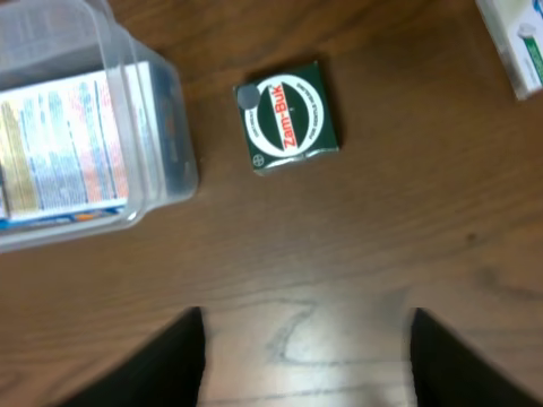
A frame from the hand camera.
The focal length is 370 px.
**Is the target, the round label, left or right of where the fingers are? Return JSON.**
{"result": "left"}

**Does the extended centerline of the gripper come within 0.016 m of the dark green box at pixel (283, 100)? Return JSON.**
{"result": false}

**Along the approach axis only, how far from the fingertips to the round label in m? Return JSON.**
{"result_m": 0.181}

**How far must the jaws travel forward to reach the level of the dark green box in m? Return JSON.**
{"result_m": 0.187}

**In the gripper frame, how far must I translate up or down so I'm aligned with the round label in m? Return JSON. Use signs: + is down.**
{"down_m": -0.015}

